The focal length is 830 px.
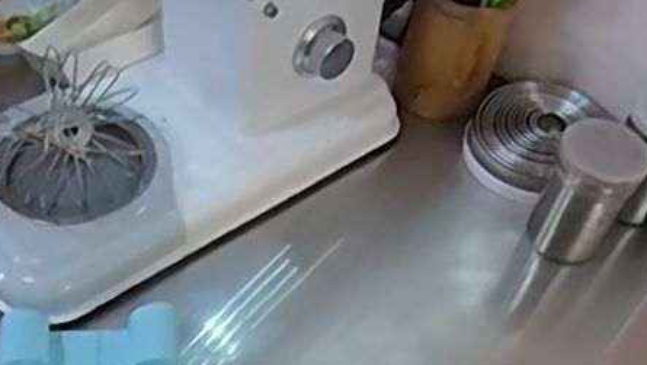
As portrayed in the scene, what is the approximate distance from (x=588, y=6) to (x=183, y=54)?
0.36 metres

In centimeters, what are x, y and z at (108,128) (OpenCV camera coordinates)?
(-18.4, -4.6, 69.6)

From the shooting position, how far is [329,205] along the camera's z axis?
3.341 ft

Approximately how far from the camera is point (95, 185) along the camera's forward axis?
2.246ft

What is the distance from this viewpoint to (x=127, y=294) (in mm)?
653

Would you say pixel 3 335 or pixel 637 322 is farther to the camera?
pixel 637 322

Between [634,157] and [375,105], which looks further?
[375,105]

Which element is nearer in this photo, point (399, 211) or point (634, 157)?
point (634, 157)

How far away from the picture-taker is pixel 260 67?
687mm

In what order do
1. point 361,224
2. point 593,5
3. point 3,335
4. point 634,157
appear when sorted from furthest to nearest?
1. point 361,224
2. point 593,5
3. point 634,157
4. point 3,335

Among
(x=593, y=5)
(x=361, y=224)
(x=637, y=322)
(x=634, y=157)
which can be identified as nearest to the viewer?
(x=634, y=157)

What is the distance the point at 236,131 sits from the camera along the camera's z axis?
0.72 m

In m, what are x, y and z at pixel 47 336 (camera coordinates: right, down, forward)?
(-0.212, 0.118, 0.613)

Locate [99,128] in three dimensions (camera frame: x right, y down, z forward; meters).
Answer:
(-0.191, -0.046, 0.694)

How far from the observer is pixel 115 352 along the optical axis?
61.5 cm

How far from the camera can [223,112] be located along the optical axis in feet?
2.39

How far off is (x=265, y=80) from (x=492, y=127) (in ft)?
0.74

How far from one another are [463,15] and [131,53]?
30.6 centimetres

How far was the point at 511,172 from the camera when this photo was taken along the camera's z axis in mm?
786

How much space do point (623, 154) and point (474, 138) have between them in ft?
0.48

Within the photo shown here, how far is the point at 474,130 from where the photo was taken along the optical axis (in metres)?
0.80

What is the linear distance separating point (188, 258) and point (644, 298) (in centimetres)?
44.7

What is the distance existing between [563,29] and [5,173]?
51.3 cm
